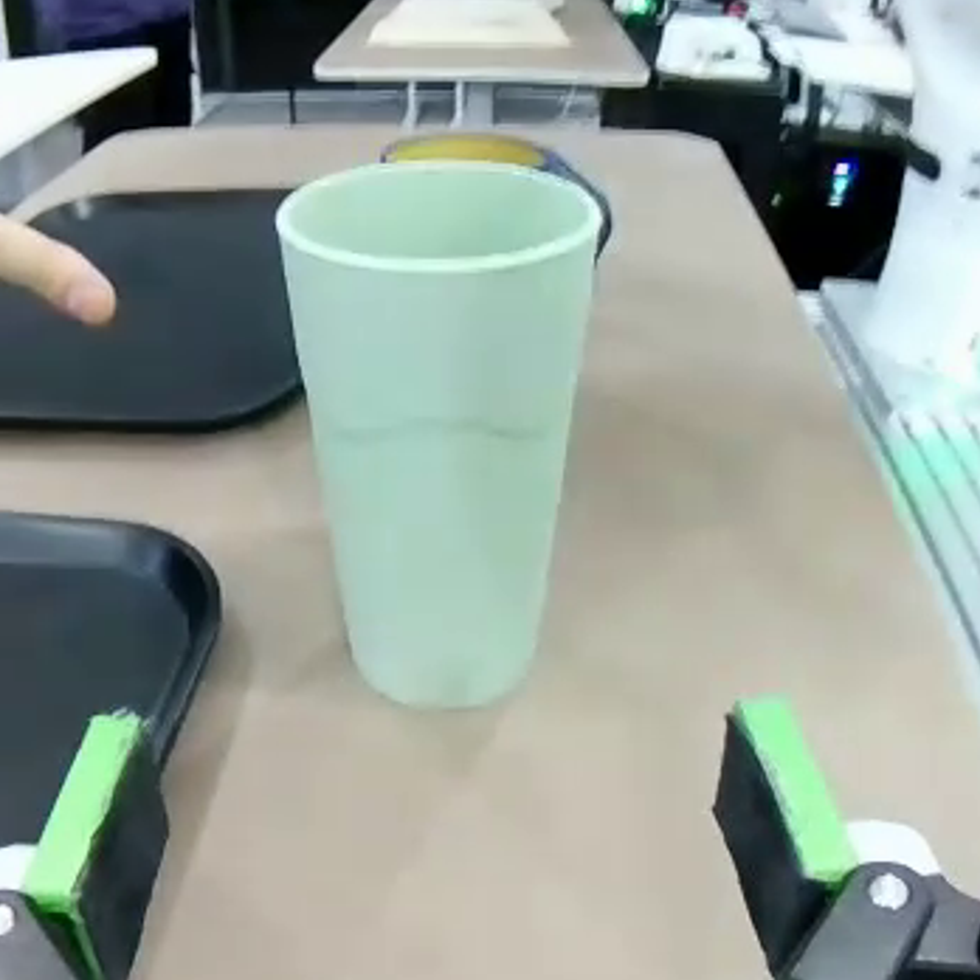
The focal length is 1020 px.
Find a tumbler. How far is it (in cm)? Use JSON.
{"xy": [435, 435], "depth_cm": 26.5}
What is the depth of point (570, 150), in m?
0.878
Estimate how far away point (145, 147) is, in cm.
93.5
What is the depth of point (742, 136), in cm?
179.6
